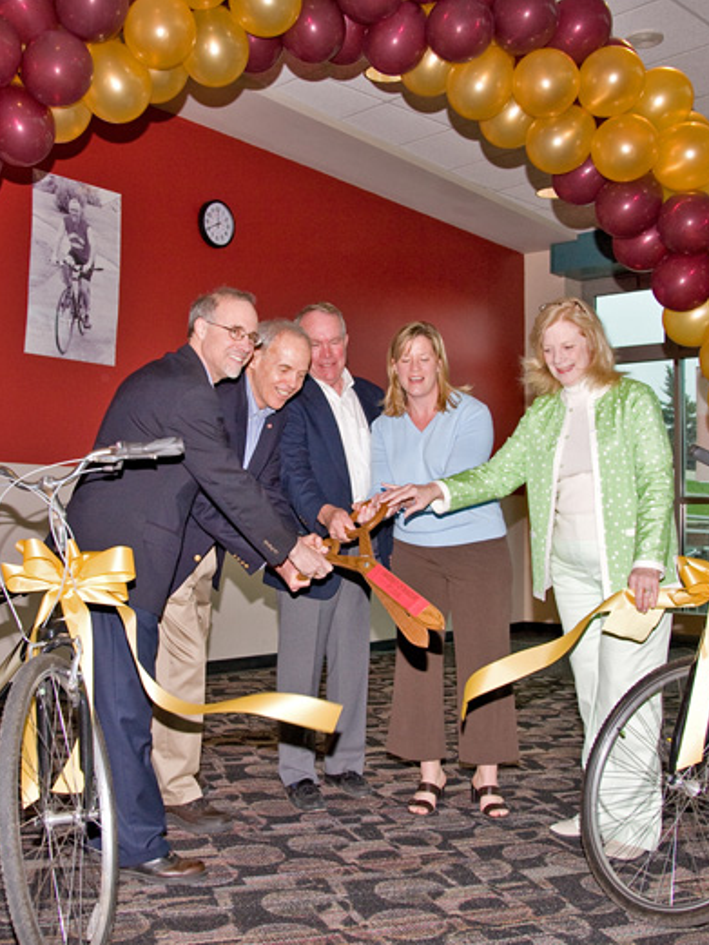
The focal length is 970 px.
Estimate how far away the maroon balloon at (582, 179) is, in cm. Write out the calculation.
Endpoints: (556, 198), (602, 175)
Actual size ≈ 21.2 cm
Size in the image = √((602 - 556)² + (198 - 175)²) = 51 px
Depth = focal length · actual size / size in the image = 970 · 21.2 / 51 = 403.2 cm
